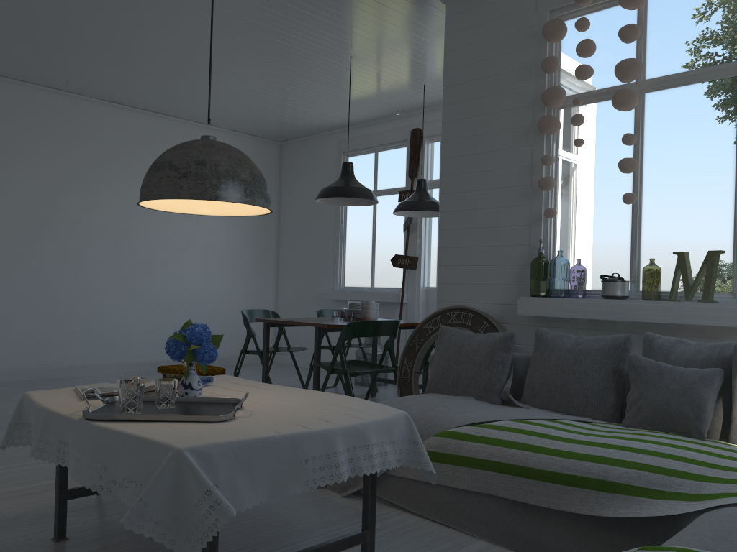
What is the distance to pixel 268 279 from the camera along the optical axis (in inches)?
414

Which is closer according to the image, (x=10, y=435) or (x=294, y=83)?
(x=10, y=435)

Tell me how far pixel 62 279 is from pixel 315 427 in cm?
689

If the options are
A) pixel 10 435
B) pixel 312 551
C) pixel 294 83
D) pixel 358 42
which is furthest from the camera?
pixel 294 83

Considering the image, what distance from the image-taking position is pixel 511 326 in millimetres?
4795

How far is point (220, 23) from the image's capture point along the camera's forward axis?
591 centimetres

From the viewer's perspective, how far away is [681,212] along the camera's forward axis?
159 inches

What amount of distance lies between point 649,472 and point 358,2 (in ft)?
14.3

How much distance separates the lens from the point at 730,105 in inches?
152

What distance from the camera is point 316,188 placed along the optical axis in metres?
10.00

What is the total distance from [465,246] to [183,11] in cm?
328

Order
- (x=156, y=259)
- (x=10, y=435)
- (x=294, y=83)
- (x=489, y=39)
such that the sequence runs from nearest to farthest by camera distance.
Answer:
(x=10, y=435)
(x=489, y=39)
(x=294, y=83)
(x=156, y=259)

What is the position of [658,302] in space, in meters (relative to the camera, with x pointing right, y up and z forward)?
(1.77, -0.09, 3.90)

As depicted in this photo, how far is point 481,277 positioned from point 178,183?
291 cm

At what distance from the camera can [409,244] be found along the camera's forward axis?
8.61 m

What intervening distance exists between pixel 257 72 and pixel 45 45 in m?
2.18

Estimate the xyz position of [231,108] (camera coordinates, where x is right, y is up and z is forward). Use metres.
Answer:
(-1.88, 2.45, 8.74)

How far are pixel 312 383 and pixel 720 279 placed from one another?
547cm

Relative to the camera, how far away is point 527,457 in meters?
3.11

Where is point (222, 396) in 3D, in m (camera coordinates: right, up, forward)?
(-0.70, -0.52, 3.04)

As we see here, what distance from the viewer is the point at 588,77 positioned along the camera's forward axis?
435 centimetres

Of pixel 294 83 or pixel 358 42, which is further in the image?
pixel 294 83
